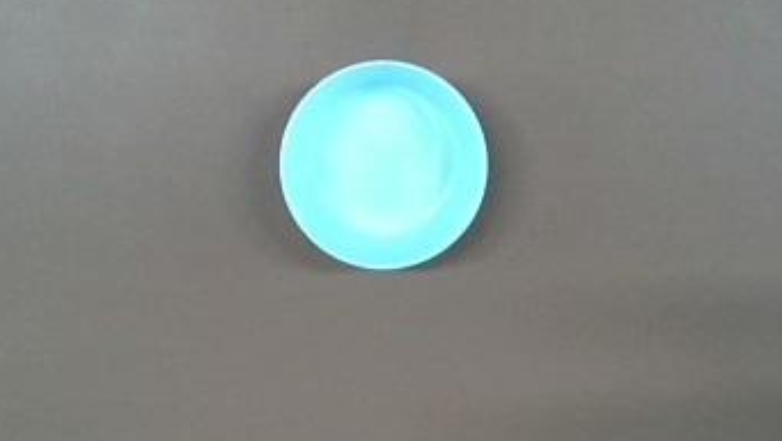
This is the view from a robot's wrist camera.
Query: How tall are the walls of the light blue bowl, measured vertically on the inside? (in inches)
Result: 1.0
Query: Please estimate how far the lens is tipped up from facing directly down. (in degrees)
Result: 7
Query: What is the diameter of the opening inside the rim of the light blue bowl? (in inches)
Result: 4.5
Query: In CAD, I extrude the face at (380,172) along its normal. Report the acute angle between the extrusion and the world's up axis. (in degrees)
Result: 1
